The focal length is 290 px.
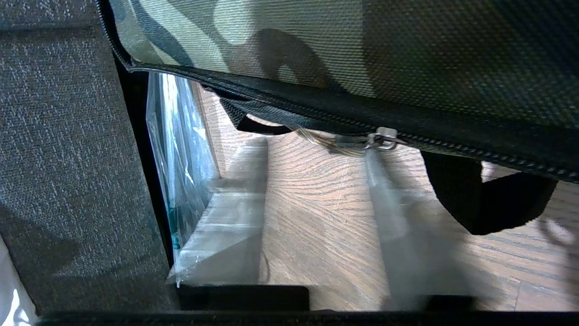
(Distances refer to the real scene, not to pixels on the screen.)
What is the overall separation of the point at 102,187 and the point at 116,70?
8.03 inches

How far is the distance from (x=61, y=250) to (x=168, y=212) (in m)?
0.176

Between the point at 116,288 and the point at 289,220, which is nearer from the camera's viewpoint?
the point at 289,220

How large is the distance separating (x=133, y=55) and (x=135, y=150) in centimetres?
39.3

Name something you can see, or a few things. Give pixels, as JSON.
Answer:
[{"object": "small metal clip", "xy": [382, 140]}]

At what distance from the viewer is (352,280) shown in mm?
360

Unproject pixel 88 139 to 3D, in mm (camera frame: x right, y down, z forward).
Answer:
(-337, -45, 485)

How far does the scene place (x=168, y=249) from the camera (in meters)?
0.623

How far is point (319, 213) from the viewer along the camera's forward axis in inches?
14.52

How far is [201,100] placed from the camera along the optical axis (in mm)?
513

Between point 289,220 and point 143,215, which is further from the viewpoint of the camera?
point 143,215

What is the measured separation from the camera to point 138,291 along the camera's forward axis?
594mm

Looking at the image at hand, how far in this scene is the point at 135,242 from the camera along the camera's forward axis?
0.569m

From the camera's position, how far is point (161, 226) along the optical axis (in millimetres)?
602

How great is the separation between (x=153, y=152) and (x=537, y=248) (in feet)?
1.903

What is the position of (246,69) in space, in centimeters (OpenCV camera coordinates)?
(-1.6, -3.6, 11.0)

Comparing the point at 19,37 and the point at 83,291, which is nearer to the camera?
the point at 19,37

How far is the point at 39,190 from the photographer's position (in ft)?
1.494
